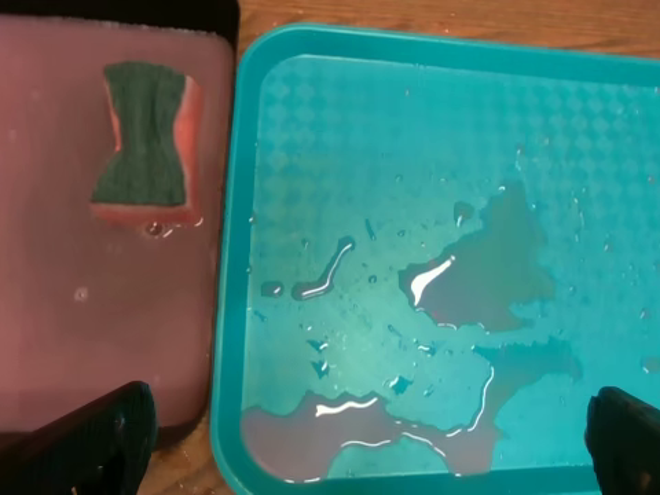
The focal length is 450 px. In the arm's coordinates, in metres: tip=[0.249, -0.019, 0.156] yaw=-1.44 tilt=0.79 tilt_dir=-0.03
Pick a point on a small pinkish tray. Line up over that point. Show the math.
Small pinkish tray: at (43, 316)
Where the gripper would land: (323, 400)
Offset right in the picture ≈ -0.151 m
Offset up in the picture ≈ 0.040 m
Picture right, in the arm's axes = (cos(yaw), sin(yaw)) = (cos(-1.44), sin(-1.44)) = (0.130, -0.991)
Picture up, in the arm's axes = (-sin(yaw), cos(yaw)) = (0.991, 0.130)
Move = offset right × picture right + offset up × picture up = -0.151 × (0.130, -0.991) + 0.040 × (0.991, 0.130) = (0.020, 0.155) m
New position = tip + move = (0.249, -0.019) + (0.020, 0.155) = (0.269, 0.136) m
Length of the move = √(0.020² + 0.155²) = 0.156 m
Already lined up (within 0.02 m)? 0.156 ≥ 0.02, so no
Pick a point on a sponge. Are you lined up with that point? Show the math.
Sponge: at (139, 135)
Where the gripper would land: (323, 400)
Offset right in the picture ≈ -0.111 m
Offset up in the picture ≈ 0.139 m
Picture right, in the arm's axes = (cos(yaw), sin(yaw)) = (cos(-1.44), sin(-1.44)) = (0.130, -0.991)
Picture up, in the arm's axes = (-sin(yaw), cos(yaw)) = (0.991, 0.130)
Move = offset right × picture right + offset up × picture up = -0.111 × (0.130, -0.991) + 0.139 × (0.991, 0.130) = (0.123, 0.128) m
New position = tip + move = (0.249, -0.019) + (0.123, 0.128) = (0.372, 0.109) m
Length of the move = √(0.123² + 0.128²) = 0.178 m
Lined up (within 0.02 m)? 0.178 ≥ 0.02, so no
